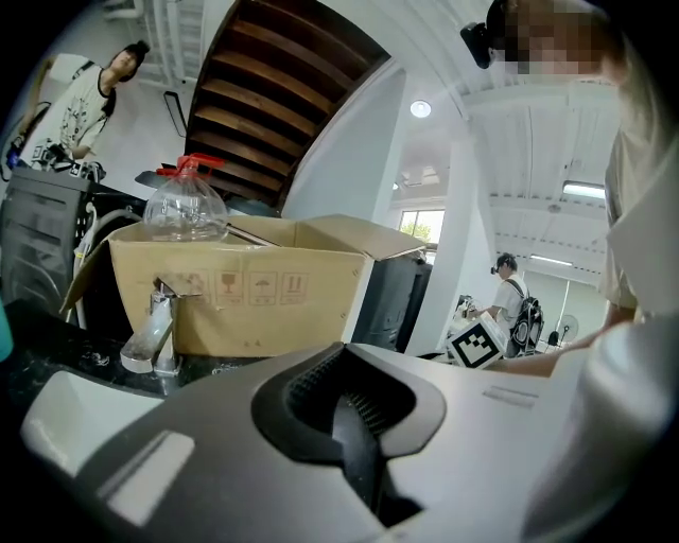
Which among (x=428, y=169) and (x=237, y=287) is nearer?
(x=237, y=287)

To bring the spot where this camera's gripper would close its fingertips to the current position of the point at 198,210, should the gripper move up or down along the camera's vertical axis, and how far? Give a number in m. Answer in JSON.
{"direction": "up", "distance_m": 0.201}

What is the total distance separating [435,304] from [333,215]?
3.385 feet

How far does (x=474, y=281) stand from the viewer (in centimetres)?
432.2

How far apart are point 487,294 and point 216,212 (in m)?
6.226

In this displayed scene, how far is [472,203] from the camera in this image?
1.029 metres

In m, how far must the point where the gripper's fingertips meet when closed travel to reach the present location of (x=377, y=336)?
0.964

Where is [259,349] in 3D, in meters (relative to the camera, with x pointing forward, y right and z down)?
(0.314, -0.182, 0.179)

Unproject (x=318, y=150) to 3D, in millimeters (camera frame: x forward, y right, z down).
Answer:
(1528, -244, -1329)

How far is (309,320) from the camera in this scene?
0.354 metres

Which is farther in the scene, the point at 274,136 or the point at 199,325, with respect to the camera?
the point at 274,136

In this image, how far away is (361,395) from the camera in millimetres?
82

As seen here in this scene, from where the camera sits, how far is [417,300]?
1403 mm

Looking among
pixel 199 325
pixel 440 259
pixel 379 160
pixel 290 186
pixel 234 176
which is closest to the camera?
pixel 199 325

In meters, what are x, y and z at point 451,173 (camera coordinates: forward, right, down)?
(1.191, 1.033, -0.902)

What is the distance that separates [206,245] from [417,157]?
4.614 meters

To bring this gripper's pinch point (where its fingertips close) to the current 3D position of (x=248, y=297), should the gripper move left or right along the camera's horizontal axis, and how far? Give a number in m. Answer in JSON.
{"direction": "left", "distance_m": 0.177}

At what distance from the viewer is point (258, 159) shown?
139.1cm

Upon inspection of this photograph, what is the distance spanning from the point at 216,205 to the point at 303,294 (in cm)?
36.0

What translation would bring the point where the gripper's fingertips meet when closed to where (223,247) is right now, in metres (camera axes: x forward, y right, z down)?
(0.115, -0.198, -0.089)

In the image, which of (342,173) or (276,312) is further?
(342,173)

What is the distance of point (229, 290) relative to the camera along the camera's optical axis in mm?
248

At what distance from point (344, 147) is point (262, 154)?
0.958 m

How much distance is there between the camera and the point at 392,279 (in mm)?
967

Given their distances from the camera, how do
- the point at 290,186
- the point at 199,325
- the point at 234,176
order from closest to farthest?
the point at 199,325
the point at 234,176
the point at 290,186

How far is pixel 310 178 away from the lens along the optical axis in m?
1.483

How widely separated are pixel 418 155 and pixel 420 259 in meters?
3.629
